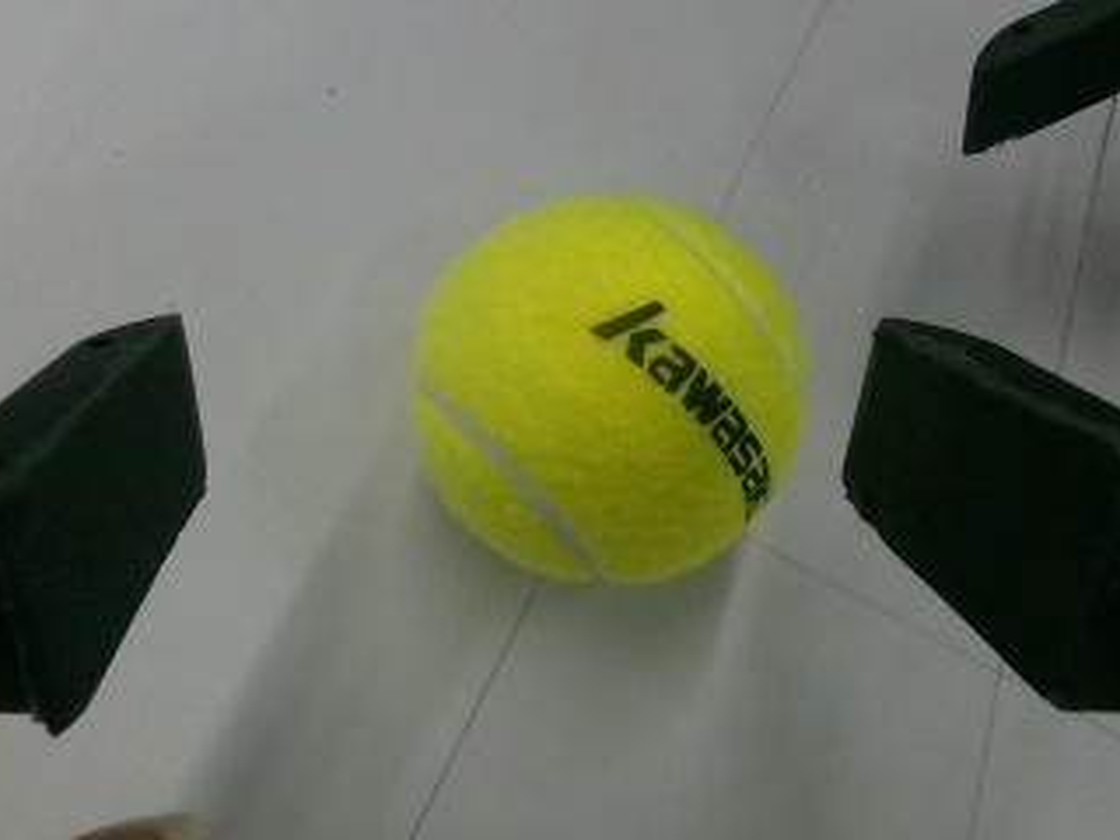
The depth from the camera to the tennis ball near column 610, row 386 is 10 cm.
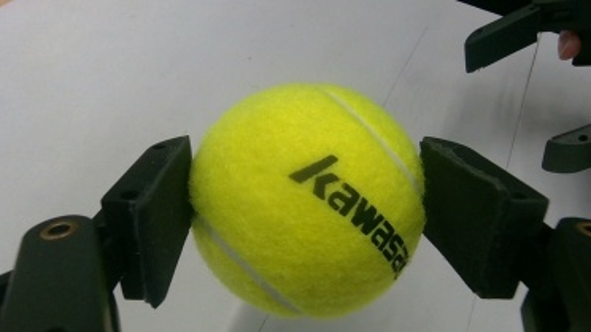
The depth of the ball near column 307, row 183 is 7 cm.
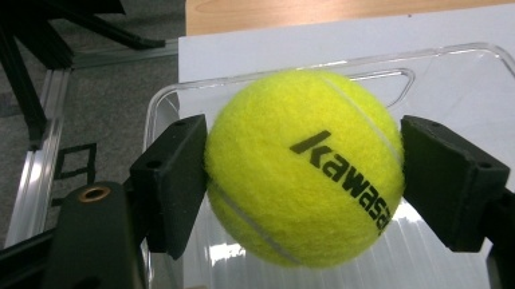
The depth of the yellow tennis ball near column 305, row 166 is 7 cm.
